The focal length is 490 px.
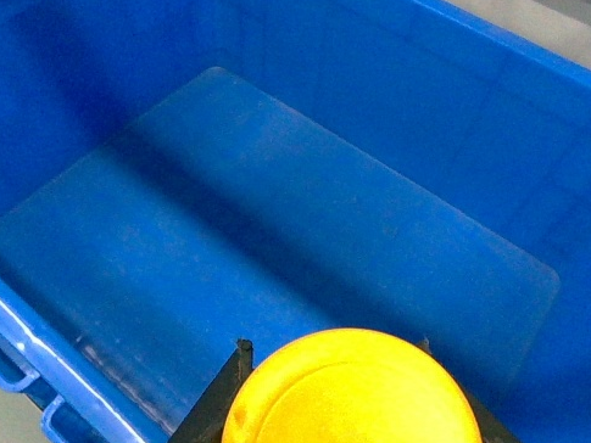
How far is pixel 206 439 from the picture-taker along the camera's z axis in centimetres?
6.7

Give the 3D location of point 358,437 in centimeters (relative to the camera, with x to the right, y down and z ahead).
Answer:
(0.9, 3.0, 6.6)

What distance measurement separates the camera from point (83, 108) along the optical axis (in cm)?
41.4

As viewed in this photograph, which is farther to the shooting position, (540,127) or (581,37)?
(581,37)

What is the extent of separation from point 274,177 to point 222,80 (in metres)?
0.129

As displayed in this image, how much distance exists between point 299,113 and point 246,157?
7.3 centimetres

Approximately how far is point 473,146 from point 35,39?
330mm

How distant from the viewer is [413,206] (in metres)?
0.437

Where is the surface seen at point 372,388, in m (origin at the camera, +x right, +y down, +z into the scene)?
(0.011, 0.024, 0.069)

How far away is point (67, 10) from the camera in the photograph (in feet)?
1.168

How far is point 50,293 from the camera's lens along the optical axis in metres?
0.368

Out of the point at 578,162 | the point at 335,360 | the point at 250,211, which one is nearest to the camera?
the point at 335,360

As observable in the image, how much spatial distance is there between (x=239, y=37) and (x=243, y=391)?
1.461 ft

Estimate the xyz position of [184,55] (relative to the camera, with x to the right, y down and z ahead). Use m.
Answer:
(-0.107, -0.160, 0.475)

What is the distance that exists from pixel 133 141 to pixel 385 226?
246 millimetres

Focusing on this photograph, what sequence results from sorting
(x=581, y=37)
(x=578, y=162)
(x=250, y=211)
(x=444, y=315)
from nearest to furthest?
(x=578, y=162) → (x=444, y=315) → (x=250, y=211) → (x=581, y=37)

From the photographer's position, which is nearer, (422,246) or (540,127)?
(540,127)

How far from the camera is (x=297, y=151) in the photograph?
46.5cm

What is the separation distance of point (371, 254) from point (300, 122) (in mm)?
155

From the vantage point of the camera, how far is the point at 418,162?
42.8 cm

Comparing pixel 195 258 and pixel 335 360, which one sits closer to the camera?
pixel 335 360

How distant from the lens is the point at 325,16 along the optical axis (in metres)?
0.389

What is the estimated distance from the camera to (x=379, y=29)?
365 millimetres
